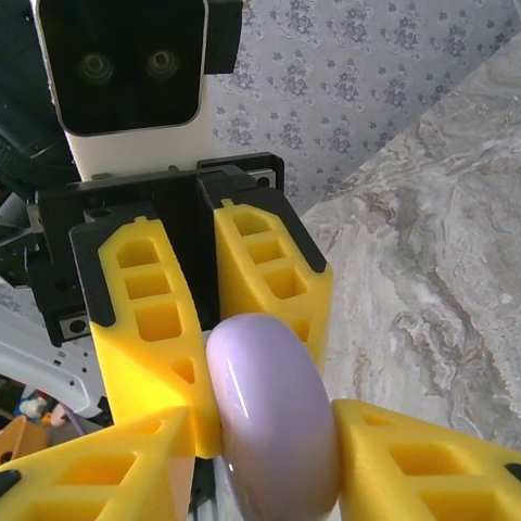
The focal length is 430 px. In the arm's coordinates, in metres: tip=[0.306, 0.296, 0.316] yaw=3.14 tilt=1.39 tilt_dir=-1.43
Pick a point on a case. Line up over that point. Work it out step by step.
Case: at (272, 407)
Spot straight below the gripper: (261, 421)
Offset right in the picture ≈ 0.012 m
Offset up in the picture ≈ -0.007 m (measured parallel to the ground, though from here the point appears above the landing spot)
Picture right, in the arm's axes = (cos(yaw), sin(yaw)) = (cos(3.14), sin(3.14)) = (-1.000, 0.002)
Picture up, in the arm's axes = (-sin(yaw), cos(yaw)) = (-0.002, -1.000)
Move = offset right × picture right + offset up × picture up = 0.012 × (-1.000, 0.002) + (-0.007) × (-0.002, -1.000) = (-0.012, 0.007) m
Goal = tip + move = (0.306, 0.296) + (-0.012, 0.007) = (0.294, 0.303) m
Distance to move = √((-0.012)² + 0.007²) = 0.014 m
Already lined up (within 0.02 m)? 0.014 < 0.02, so yes
